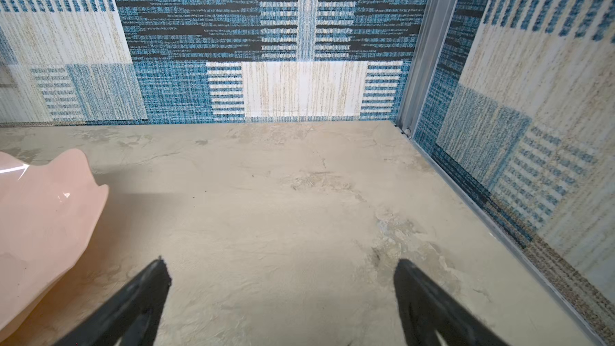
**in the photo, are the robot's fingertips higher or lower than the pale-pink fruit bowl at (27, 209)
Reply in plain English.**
The robot's fingertips are lower in the photo.

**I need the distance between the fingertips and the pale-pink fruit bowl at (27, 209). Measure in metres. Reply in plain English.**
The distance from the fingertips to the pale-pink fruit bowl is 0.317 meters.

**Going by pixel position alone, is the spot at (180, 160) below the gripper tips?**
No.

